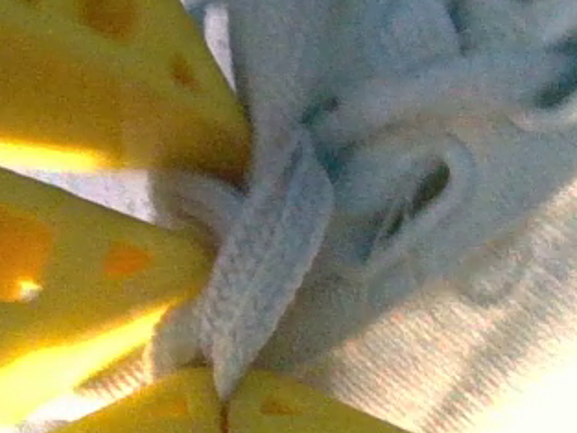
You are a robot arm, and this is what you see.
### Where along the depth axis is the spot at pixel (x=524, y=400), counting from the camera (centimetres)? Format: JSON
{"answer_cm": 9.7}

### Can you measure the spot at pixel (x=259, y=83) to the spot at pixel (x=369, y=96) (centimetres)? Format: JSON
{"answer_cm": 1.6}

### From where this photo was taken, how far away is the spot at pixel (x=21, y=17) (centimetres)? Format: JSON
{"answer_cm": 8.6}

